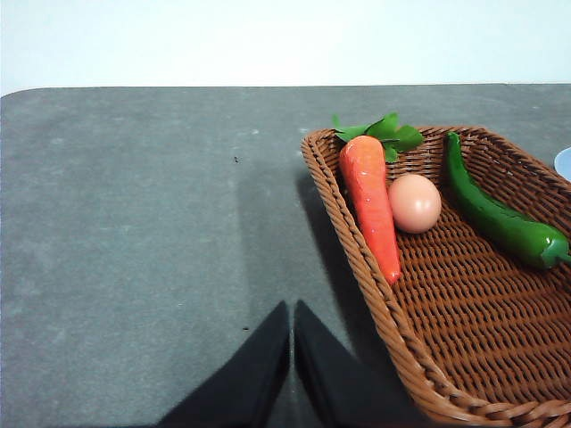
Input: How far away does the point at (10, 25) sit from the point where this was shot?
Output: approx. 590 mm
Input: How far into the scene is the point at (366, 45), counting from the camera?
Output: approx. 690 mm
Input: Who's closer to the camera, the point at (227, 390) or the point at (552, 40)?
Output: the point at (227, 390)
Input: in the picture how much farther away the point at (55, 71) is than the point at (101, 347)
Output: approx. 388 mm
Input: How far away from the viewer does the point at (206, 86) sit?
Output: approx. 688 mm
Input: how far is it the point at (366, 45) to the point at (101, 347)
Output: approx. 624 mm
